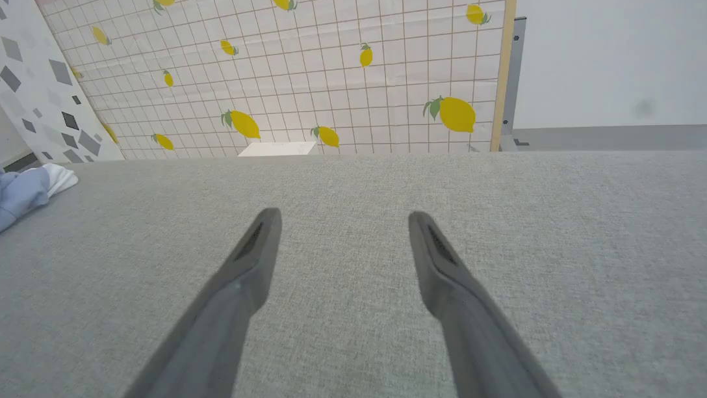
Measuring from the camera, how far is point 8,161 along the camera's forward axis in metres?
1.49

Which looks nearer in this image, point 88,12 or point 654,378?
point 654,378

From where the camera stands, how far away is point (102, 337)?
17.4 centimetres

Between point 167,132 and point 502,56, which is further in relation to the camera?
point 167,132

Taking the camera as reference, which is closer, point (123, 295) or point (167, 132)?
point (123, 295)

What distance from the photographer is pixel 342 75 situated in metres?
0.77

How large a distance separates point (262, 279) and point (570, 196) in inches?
9.09

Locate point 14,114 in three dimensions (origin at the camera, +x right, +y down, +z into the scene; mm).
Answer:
(-1356, -338, 1141)

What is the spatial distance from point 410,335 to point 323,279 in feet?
0.19

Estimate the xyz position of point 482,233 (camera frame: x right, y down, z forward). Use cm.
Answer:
(8.1, 2.2, 20.9)

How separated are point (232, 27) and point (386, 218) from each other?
29.80 inches

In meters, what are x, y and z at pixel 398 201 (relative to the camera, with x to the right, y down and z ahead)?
(0.034, 0.002, 0.251)

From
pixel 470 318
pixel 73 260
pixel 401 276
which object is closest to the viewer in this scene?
pixel 470 318

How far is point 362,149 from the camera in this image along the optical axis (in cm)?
87.7

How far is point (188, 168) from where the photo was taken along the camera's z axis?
36.1cm

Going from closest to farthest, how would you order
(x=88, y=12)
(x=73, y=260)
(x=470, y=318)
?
(x=470, y=318) → (x=73, y=260) → (x=88, y=12)

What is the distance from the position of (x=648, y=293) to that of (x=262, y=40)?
829 millimetres

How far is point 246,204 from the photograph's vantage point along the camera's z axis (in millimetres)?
273

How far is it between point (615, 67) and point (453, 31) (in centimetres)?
44.6

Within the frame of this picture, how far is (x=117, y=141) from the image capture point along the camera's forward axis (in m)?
1.10

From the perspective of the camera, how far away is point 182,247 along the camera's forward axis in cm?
23.2

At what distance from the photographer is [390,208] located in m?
0.24

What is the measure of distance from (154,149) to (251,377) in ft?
3.79
